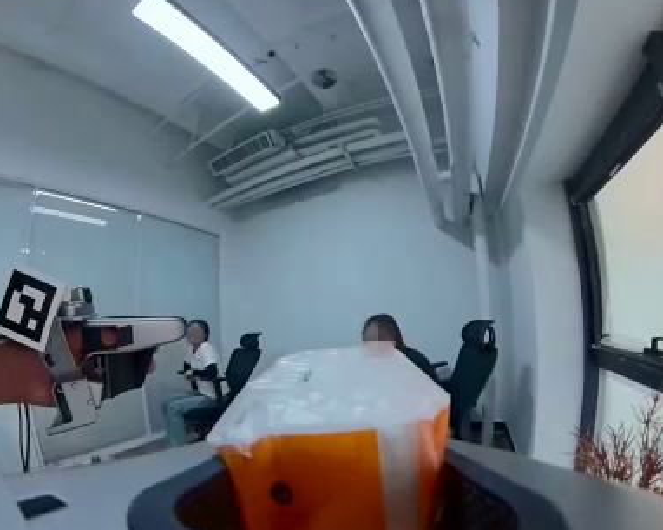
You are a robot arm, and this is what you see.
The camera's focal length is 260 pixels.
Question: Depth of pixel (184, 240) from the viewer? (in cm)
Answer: 304 cm

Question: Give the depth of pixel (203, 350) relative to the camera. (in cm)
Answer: 216 cm

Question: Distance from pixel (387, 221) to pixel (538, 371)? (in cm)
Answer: 198 cm

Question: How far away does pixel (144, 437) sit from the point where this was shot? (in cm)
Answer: 203 cm

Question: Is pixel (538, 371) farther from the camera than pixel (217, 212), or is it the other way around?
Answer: pixel (217, 212)

